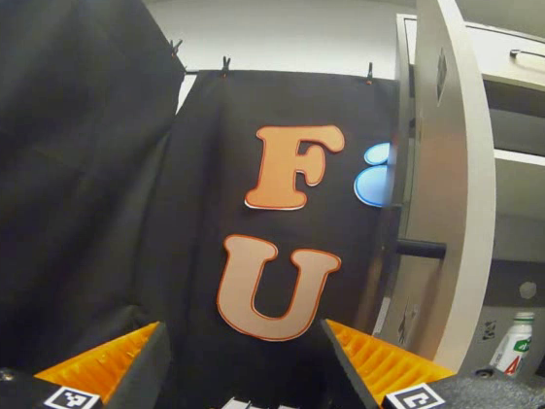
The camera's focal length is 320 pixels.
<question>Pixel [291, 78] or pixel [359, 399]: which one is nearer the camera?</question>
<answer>Pixel [359, 399].</answer>
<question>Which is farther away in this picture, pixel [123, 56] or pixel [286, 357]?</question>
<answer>Pixel [286, 357].</answer>
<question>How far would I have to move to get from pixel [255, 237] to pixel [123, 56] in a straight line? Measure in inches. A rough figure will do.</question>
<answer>26 in.</answer>
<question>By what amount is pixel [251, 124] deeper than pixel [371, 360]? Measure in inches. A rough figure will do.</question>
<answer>33 in.</answer>
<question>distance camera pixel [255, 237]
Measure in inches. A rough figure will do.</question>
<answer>33 in.</answer>
